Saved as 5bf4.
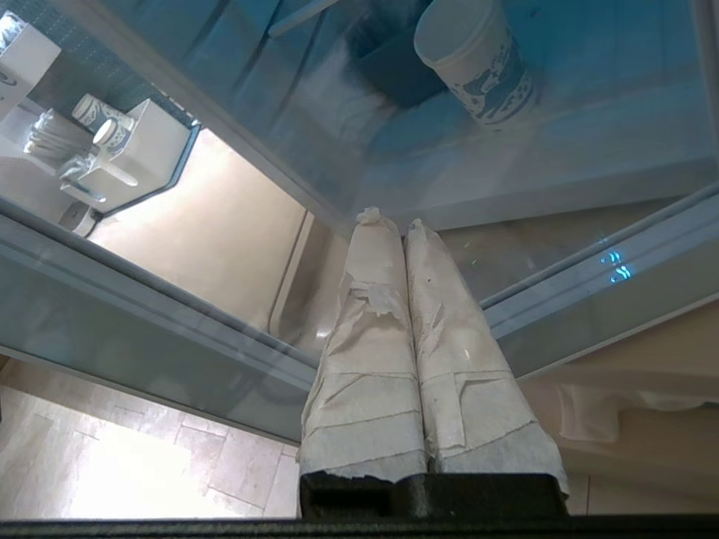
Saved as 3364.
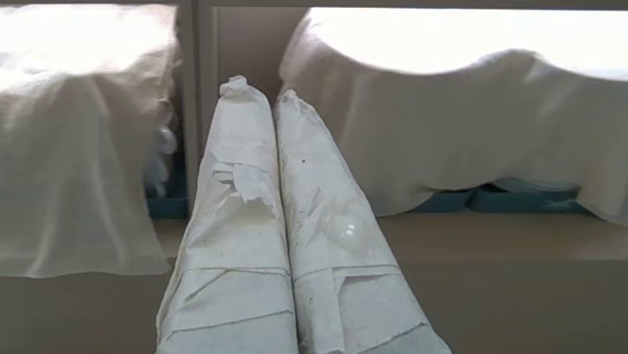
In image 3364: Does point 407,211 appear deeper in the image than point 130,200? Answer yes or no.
Yes
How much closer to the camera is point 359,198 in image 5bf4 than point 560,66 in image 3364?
28 centimeters
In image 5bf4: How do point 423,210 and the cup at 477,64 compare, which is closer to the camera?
The cup at 477,64
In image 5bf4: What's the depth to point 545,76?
About 39 centimeters
